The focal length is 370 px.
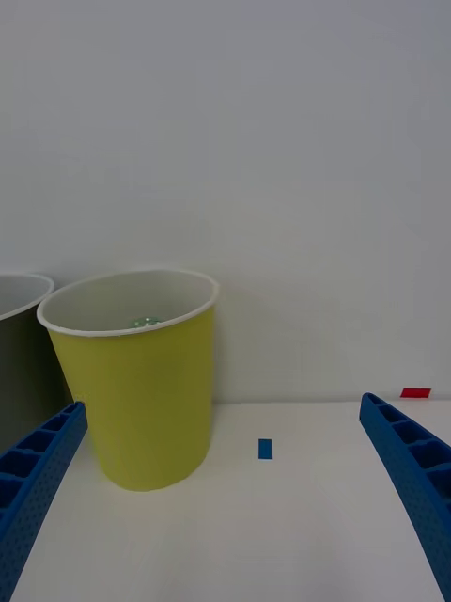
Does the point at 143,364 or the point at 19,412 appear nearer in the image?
the point at 143,364

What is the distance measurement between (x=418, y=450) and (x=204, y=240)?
1.397 ft

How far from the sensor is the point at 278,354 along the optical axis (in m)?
0.571

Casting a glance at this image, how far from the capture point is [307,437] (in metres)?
0.522

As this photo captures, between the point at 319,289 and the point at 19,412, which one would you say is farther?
the point at 319,289

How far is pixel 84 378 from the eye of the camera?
14.97 inches

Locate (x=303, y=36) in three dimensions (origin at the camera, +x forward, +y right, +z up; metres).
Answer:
(0.411, 0.092, 0.302)

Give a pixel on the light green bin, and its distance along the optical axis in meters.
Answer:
[140, 413], 0.395 meters

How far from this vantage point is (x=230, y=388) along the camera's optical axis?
598 millimetres

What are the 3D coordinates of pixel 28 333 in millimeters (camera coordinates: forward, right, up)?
(425, -223, -34)

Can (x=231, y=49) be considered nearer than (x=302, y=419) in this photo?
Yes

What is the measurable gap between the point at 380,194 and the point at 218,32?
0.273 metres

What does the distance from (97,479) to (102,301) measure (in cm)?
23.2

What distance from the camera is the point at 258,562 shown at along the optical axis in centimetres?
36.3

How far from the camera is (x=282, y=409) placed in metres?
0.583

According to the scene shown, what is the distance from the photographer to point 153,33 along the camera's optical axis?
41.7 centimetres

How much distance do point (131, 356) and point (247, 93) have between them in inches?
13.09

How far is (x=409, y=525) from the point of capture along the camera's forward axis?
392 millimetres
